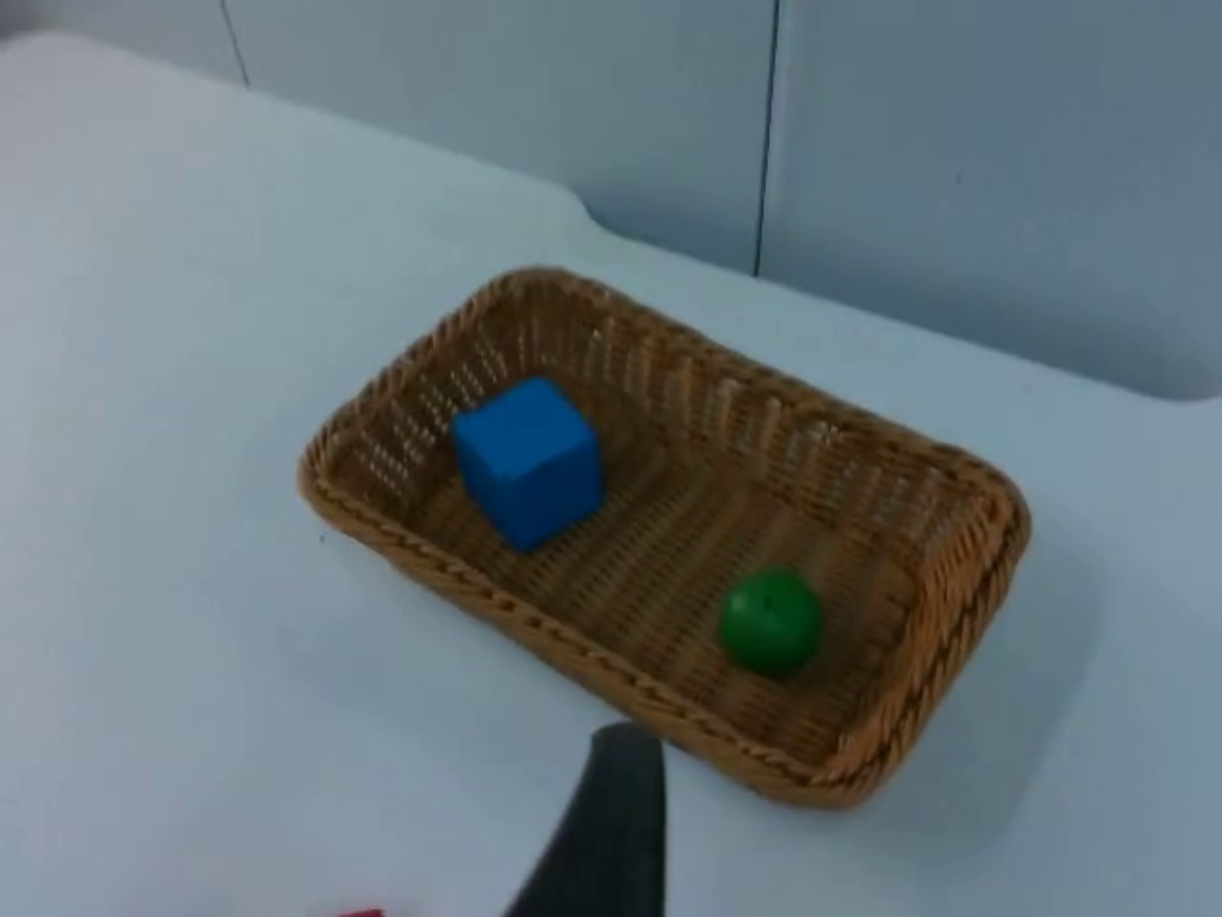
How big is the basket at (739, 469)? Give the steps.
Actual size ≈ 30.0 cm
Endpoints: (400, 357), (956, 675)
Size in pixels = √((956 − 400)² + (675 − 357)²) = 641 px
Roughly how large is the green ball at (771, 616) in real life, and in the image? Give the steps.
Actual size ≈ 4.5 cm
Endpoints: (771, 568), (771, 675)
Size in pixels = 675 − 568 = 107 px
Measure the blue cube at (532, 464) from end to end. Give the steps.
Actual size ≈ 6.9 cm
Endpoints: (498, 397), (564, 526)
Size in pixels = √((564 − 498)² + (526 − 397)²) = 145 px
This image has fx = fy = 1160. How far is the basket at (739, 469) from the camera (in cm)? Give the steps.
Depth = focal length × actual size / size in pixels = 1160 × 30.0 / 641 = 54.3 cm
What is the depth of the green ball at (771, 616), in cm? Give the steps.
Depth = focal length × actual size / size in pixels = 1160 × 4.5 / 107 = 48.8 cm
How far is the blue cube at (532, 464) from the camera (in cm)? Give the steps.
Depth = focal length × actual size / size in pixels = 1160 × 6.9 / 145 = 55.2 cm
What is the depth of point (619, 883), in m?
0.085
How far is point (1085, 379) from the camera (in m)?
0.641
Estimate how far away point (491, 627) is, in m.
0.547
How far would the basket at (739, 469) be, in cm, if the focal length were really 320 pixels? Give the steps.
Depth = focal length × actual size / size in pixels = 320 × 30.0 / 641 = 15.0 cm
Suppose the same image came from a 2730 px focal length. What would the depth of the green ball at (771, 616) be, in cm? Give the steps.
Depth = focal length × actual size / size in pixels = 2730 × 4.5 / 107 = 114.8 cm
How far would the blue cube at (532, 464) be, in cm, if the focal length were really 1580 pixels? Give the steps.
Depth = focal length × actual size / size in pixels = 1580 × 6.9 / 145 = 75.2 cm
